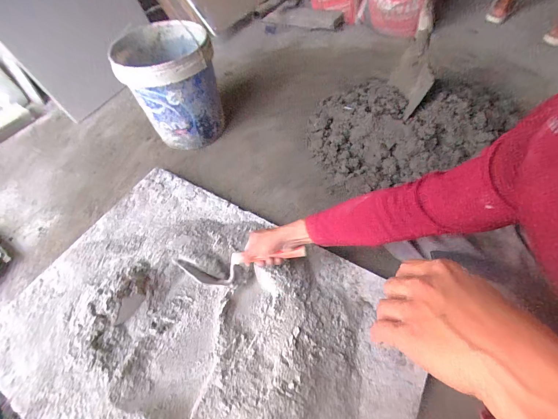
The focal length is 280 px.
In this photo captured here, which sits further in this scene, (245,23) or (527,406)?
(245,23)

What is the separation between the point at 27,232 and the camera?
2.786 feet

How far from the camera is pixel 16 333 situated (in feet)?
2.15

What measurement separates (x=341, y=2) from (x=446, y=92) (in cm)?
93.3

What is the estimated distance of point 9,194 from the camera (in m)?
0.95

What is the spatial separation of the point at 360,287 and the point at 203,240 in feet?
1.37

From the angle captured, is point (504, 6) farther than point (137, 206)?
Yes

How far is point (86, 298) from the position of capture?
0.66 m

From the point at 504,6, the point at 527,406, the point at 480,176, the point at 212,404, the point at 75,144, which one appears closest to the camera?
the point at 527,406

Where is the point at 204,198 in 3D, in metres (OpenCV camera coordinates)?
(-0.230, -0.033, 0.858)

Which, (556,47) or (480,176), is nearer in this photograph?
(480,176)

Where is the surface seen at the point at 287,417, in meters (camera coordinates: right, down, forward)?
(0.016, 0.379, 0.506)

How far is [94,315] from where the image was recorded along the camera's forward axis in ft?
1.97

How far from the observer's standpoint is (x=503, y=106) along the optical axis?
0.82 m

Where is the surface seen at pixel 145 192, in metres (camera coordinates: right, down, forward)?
(-0.418, -0.053, 0.869)

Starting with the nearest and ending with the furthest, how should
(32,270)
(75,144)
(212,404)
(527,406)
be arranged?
1. (527,406)
2. (212,404)
3. (32,270)
4. (75,144)

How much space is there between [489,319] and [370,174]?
69.3 centimetres

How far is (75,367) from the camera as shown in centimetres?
58.5

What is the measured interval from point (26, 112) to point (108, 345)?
43.48 inches

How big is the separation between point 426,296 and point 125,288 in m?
0.63

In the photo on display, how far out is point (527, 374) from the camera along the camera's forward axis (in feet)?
0.50

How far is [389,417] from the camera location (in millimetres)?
541

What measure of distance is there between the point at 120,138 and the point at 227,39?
33.05 inches
